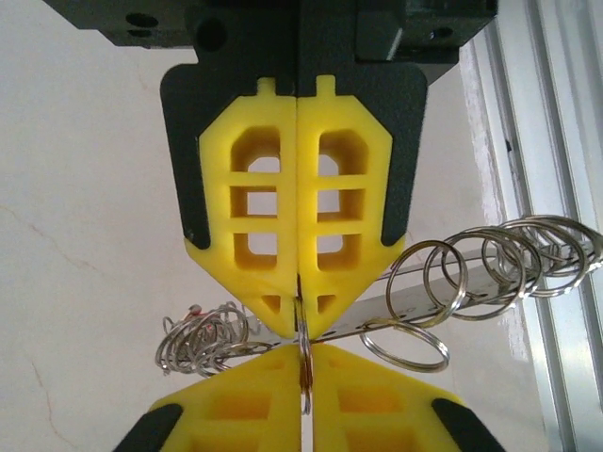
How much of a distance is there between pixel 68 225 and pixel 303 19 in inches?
13.32

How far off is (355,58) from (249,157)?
3.3cm

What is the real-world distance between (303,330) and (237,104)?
5.4 cm

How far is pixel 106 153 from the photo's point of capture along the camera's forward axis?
12.68 inches

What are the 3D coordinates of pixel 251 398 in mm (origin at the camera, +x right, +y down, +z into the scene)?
(-10, 33, 71)

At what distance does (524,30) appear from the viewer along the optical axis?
0.267 metres

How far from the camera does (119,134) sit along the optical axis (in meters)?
0.320

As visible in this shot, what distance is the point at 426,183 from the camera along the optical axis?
0.280 metres

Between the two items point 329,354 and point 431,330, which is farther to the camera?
point 431,330

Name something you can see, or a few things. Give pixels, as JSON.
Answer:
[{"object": "keys", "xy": [203, 341]}, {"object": "numbered metal strip", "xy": [405, 299]}]

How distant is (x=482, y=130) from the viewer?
27.3 centimetres

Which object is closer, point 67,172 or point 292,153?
point 292,153

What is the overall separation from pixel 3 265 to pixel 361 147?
395 millimetres

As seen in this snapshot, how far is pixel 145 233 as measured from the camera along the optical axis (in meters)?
0.317

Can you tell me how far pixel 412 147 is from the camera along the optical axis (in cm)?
7.7

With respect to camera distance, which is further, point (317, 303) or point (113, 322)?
point (113, 322)

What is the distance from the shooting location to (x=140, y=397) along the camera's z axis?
320 mm

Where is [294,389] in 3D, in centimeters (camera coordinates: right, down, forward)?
(-0.1, 3.0, 6.8)
